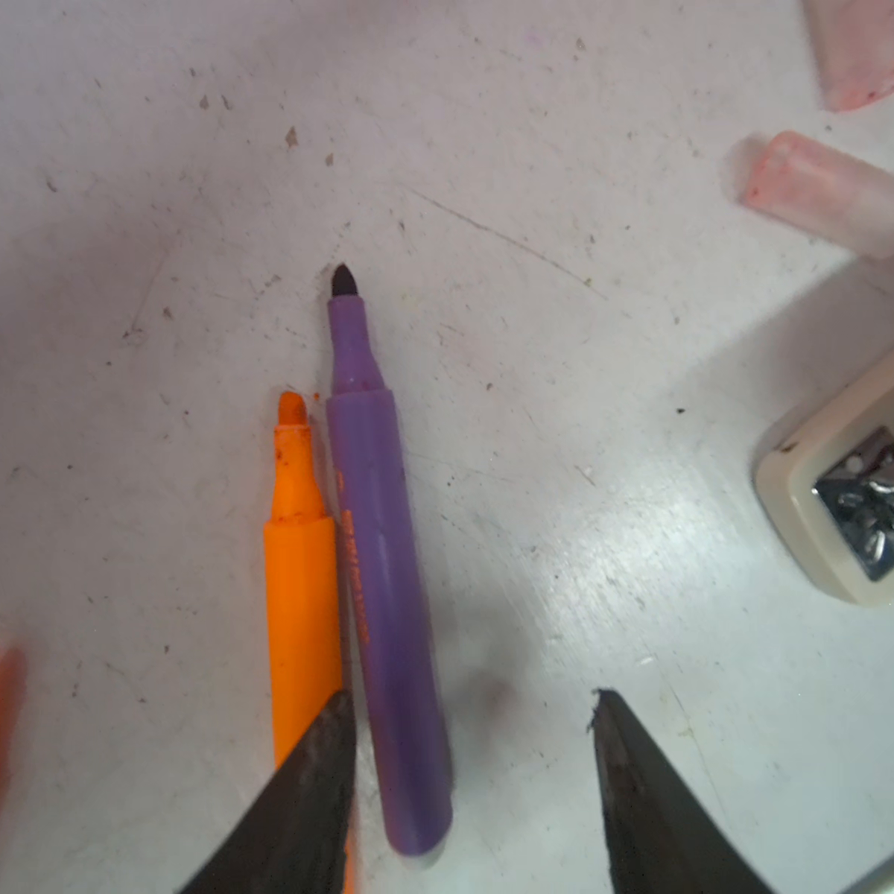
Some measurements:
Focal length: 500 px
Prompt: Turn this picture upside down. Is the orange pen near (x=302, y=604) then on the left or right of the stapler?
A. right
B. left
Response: A.

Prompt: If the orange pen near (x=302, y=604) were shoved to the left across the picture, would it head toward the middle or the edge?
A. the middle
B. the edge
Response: B.

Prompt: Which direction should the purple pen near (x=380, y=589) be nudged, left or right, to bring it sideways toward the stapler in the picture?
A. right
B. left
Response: A.

